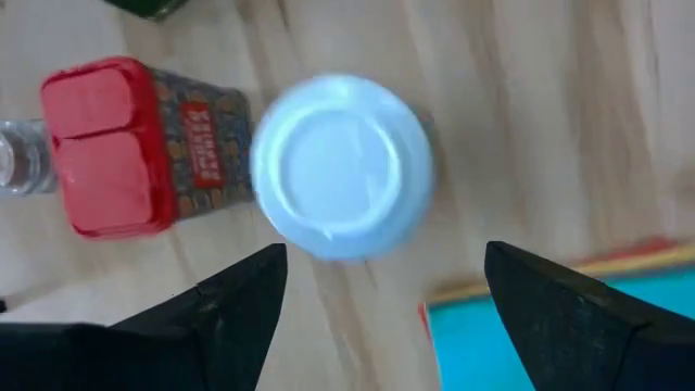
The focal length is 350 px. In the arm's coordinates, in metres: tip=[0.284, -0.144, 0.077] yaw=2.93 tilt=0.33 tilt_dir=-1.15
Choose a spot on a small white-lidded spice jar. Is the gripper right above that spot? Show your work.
Small white-lidded spice jar: at (342, 166)
Going straight down, the gripper lands at: (385, 253)
Gap right in the picture ≈ -0.013 m
Gap up in the picture ≈ 0.029 m
Picture right, in the arm's axes = (cos(yaw), sin(yaw)) = (cos(2.93), sin(2.93)) = (-0.978, 0.210)
Picture up, in the arm's axes = (-sin(yaw), cos(yaw)) = (-0.210, -0.978)
Move = gap right × picture right + gap up × picture up = -0.013 × (-0.978, 0.210) + 0.029 × (-0.210, -0.978) = (0.007, -0.031) m
Target = tip + move = (0.284, -0.144) + (0.007, -0.031) = (0.291, -0.175) m
Distance to move = √(0.007² + (-0.031)²) = 0.032 m
Lined up (within 0.02 m)? 0.032 ≥ 0.02, so no
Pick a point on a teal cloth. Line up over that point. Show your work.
Teal cloth: at (478, 345)
Going straight down, the gripper lands at: (385, 253)
Gap right in the picture ≈ 0.041 m
Gap up in the picture ≈ -0.061 m
Picture right, in the arm's axes = (cos(yaw), sin(yaw)) = (cos(2.93), sin(2.93)) = (-0.978, 0.210)
Picture up, in the arm's axes = (-sin(yaw), cos(yaw)) = (-0.210, -0.978)
Move = gap right × picture right + gap up × picture up = 0.041 × (-0.978, 0.210) + (-0.061) × (-0.210, -0.978) = (-0.027, 0.068) m
Target = tip + move = (0.284, -0.144) + (-0.027, 0.068) = (0.257, -0.076) m
Distance to move = √((-0.027)² + 0.068²) = 0.073 m
Already lined up (within 0.02 m)? 0.073 ≥ 0.02, so no
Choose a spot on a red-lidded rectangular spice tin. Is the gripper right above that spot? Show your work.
Red-lidded rectangular spice tin: at (109, 147)
Going straight down, the gripper lands at: (385, 253)
Gap right in the picture ≈ -0.098 m
Gap up in the picture ≈ 0.037 m
Picture right, in the arm's axes = (cos(yaw), sin(yaw)) = (cos(2.93), sin(2.93)) = (-0.978, 0.210)
Picture up, in the arm's axes = (-sin(yaw), cos(yaw)) = (-0.210, -0.978)
Move = gap right × picture right + gap up × picture up = -0.098 × (-0.978, 0.210) + 0.037 × (-0.210, -0.978) = (0.088, -0.057) m
Target = tip + move = (0.284, -0.144) + (0.088, -0.057) = (0.372, -0.201) m
Distance to move = √(0.088² + (-0.057)²) = 0.105 m
Lined up (within 0.02 m)? 0.105 ≥ 0.02, so no
